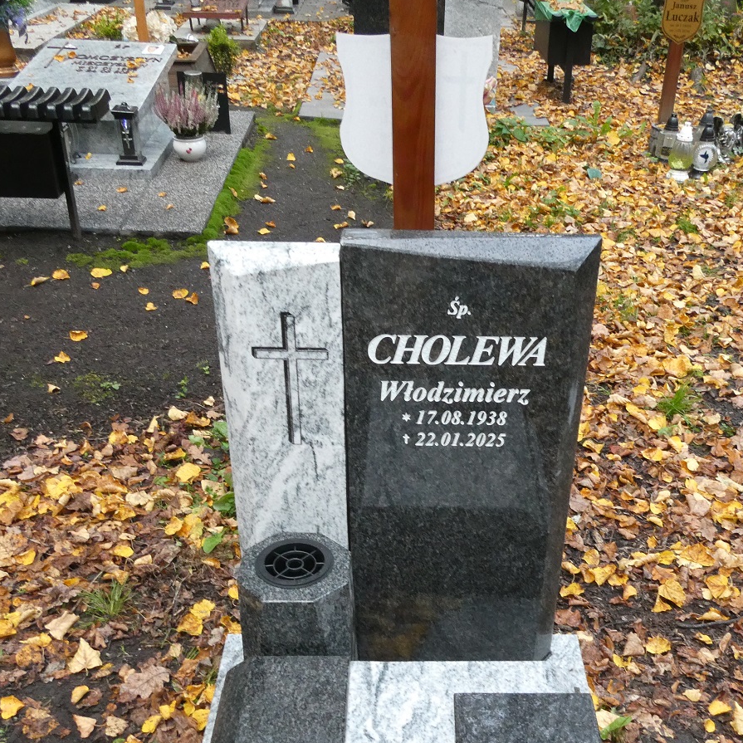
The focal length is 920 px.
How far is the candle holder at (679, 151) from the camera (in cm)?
412.8
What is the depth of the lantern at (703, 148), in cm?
420.0
